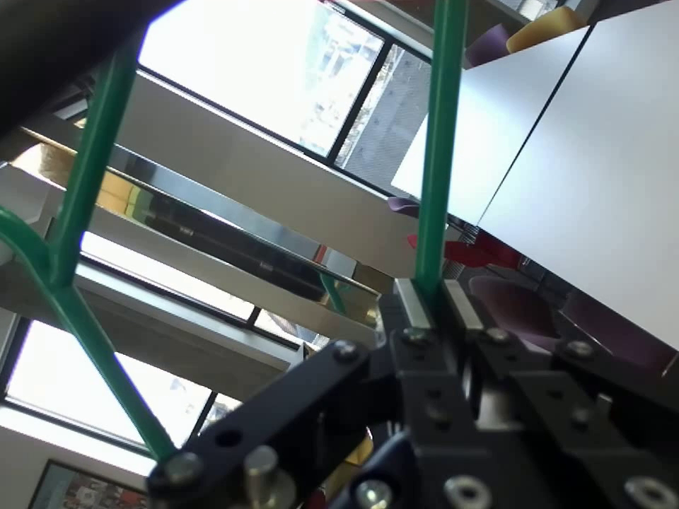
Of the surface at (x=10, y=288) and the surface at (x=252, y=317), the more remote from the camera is the surface at (x=252, y=317).
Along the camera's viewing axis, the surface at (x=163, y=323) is 3.3 m out.
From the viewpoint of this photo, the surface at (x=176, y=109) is 3.0 m away.
